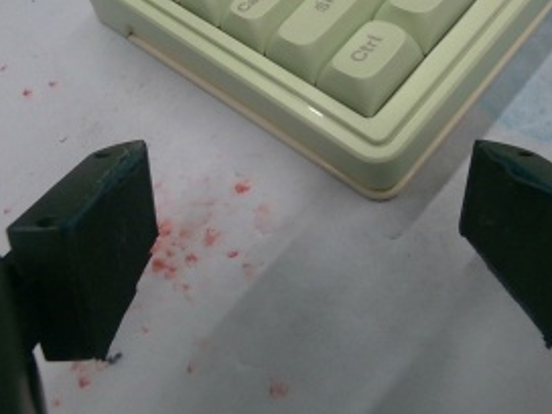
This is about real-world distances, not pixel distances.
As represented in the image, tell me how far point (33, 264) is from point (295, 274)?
0.067 m

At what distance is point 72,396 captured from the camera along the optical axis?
0.124 meters

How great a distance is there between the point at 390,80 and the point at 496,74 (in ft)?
0.133

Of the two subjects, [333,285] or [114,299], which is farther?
[333,285]

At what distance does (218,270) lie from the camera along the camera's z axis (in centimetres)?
12.7

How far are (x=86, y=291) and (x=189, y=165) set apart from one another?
7.5 cm

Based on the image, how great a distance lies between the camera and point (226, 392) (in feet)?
0.371

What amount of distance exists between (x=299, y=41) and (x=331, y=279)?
0.063 m

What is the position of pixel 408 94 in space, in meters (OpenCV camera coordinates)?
(0.033, -0.028, 0.107)

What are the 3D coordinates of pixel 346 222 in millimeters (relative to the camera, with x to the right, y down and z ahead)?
(20, 4, 123)

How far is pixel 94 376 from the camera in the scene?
124mm

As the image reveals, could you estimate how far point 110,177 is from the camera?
87 millimetres

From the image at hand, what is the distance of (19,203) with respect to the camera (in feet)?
0.517

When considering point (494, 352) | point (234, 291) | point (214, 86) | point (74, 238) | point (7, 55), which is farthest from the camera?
point (7, 55)

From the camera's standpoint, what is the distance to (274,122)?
0.433ft

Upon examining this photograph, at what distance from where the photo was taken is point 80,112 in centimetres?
16.8

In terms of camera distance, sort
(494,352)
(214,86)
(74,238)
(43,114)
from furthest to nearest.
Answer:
(43,114), (214,86), (494,352), (74,238)

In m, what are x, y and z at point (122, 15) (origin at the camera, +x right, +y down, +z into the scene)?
(-0.055, -0.069, 0.156)

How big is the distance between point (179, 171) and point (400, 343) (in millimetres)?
85

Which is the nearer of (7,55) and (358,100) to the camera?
(358,100)

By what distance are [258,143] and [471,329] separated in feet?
0.265

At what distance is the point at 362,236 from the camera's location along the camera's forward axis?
0.120m

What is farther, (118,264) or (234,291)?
(234,291)
